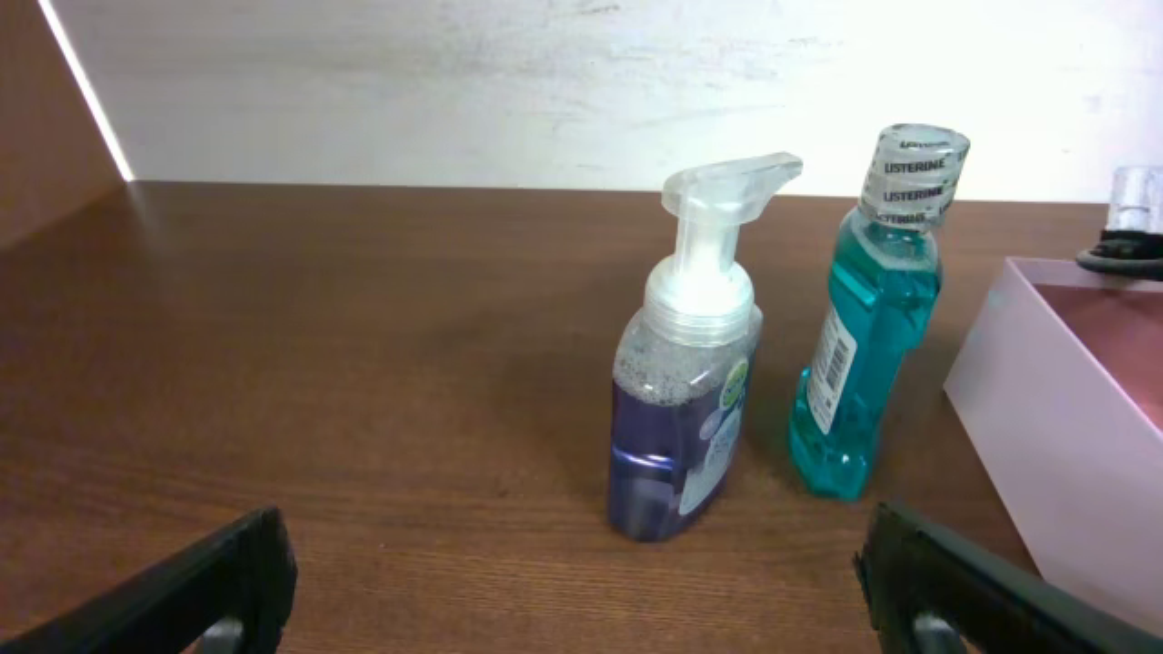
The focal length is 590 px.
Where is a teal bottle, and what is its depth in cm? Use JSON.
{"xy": [885, 262], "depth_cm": 23.3}
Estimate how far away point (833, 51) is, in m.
0.53
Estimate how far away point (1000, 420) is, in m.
0.29
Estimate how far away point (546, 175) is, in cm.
61.8
